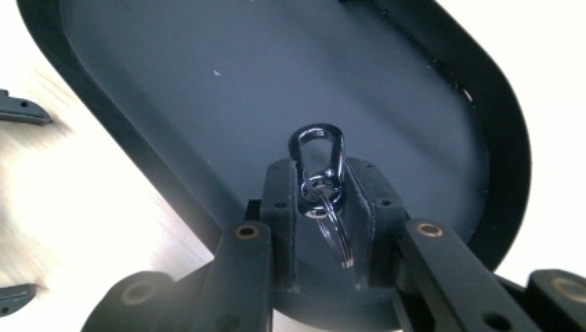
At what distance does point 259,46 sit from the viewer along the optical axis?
6.69 inches

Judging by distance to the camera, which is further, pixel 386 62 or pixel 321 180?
pixel 386 62

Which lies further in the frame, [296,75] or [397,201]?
[296,75]

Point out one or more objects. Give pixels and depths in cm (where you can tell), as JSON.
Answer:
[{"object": "tray floor", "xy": [228, 89], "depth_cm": 16.9}, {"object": "silver carabiner keyring", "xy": [318, 172]}]

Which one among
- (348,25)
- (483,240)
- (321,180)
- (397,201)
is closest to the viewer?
(397,201)

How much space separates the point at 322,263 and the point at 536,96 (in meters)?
0.15

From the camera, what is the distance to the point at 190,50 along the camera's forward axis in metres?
0.17

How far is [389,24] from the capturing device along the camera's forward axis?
0.544 feet

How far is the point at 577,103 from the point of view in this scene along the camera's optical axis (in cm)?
16.2

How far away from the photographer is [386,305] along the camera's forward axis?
0.15 meters

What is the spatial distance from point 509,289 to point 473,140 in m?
0.12

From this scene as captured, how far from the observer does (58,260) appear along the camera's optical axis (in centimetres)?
17.0

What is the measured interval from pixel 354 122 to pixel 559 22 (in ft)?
0.41

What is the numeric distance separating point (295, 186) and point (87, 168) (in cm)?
14.4

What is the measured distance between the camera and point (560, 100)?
0.16 meters

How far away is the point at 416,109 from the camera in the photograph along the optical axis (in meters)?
0.16

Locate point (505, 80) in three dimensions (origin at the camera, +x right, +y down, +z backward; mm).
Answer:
(95, -38, -132)

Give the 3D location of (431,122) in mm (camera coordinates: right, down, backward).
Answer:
(75, -23, -161)
